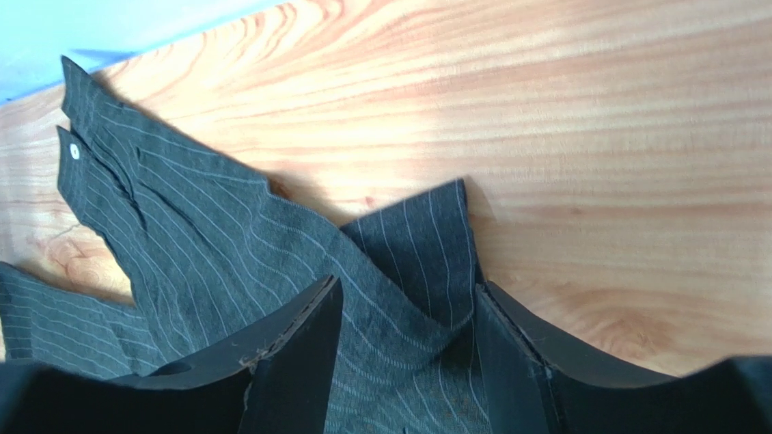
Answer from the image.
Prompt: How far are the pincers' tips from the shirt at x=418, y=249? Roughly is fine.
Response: 3 centimetres

